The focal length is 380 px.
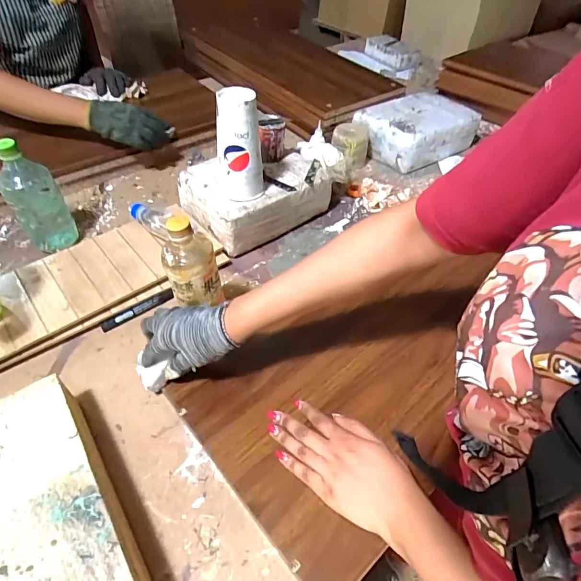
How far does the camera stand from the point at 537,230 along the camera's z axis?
23.7cm

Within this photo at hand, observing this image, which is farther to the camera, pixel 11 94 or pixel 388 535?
pixel 11 94

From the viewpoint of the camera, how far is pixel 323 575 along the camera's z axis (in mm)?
371

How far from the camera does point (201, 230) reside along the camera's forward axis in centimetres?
75.1

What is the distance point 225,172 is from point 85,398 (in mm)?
422

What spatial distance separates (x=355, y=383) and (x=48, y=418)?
376 millimetres

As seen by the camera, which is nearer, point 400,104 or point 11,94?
point 11,94

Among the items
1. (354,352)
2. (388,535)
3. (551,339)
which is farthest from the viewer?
(354,352)

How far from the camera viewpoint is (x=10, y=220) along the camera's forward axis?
799 mm

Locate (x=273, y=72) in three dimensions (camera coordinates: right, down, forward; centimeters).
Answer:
(-5.1, -64.2, 112.6)

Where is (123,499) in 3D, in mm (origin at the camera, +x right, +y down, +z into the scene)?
(-190, 238, 436)

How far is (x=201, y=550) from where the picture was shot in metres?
0.403

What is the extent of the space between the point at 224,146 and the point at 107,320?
0.346m

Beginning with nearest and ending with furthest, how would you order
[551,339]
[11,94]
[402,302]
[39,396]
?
1. [551,339]
2. [39,396]
3. [402,302]
4. [11,94]

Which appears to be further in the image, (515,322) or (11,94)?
(11,94)

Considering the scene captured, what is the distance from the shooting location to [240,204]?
27.83 inches

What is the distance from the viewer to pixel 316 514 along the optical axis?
1.351 feet

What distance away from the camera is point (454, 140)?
1004 mm

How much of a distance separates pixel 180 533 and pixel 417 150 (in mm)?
914

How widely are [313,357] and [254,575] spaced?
0.265 meters

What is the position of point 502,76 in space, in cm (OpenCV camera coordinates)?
(68.4, -69.2, 123.8)

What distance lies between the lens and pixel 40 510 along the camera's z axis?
36.5cm

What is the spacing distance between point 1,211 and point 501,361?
949 mm
